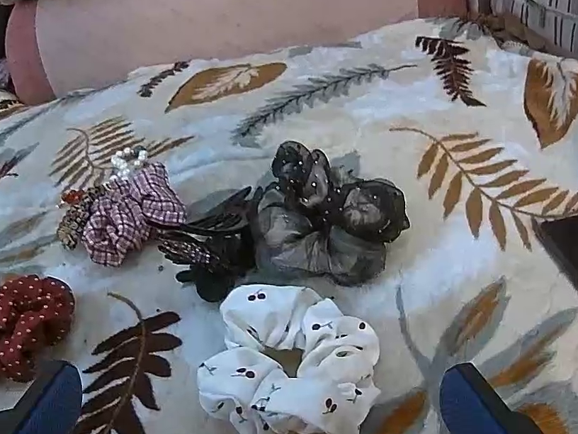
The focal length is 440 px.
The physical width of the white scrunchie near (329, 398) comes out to 0.082 m.
